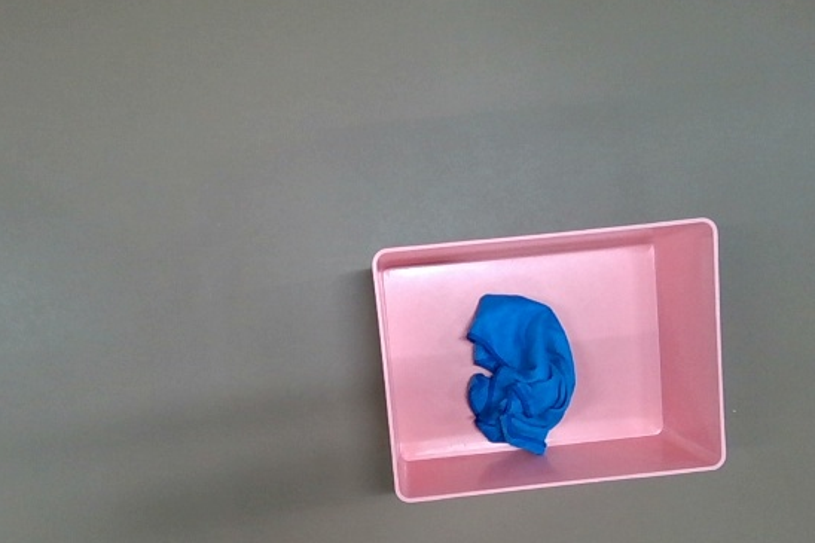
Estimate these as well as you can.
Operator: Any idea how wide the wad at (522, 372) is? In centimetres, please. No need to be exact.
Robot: I'd say 10 centimetres.
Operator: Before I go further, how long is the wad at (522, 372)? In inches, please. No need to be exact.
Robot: Probably 7 inches.
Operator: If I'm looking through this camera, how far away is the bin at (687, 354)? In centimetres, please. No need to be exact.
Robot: It's roughly 59 centimetres from the lens.
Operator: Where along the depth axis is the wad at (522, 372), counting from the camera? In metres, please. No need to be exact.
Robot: Around 0.61 metres.
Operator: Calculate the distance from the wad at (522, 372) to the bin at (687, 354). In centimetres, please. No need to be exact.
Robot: About 17 centimetres.
